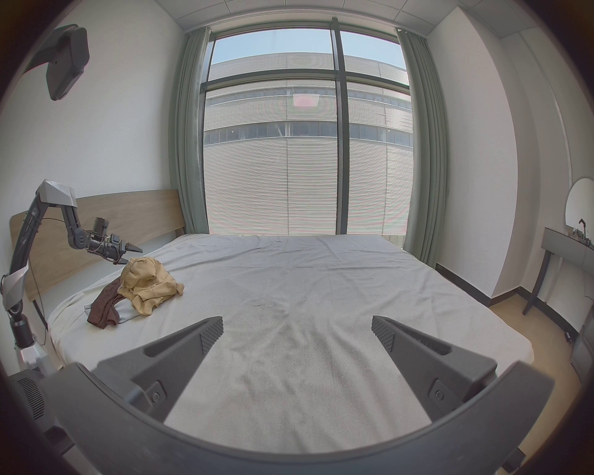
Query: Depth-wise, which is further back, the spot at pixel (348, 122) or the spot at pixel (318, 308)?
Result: The spot at pixel (348, 122)
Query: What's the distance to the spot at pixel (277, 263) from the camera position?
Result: Around 34.5 inches
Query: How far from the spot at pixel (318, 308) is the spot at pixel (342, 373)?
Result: Around 9.5 inches
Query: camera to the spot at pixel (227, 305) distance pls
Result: Around 20.9 inches
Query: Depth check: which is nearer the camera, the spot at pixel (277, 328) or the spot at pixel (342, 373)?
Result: The spot at pixel (342, 373)
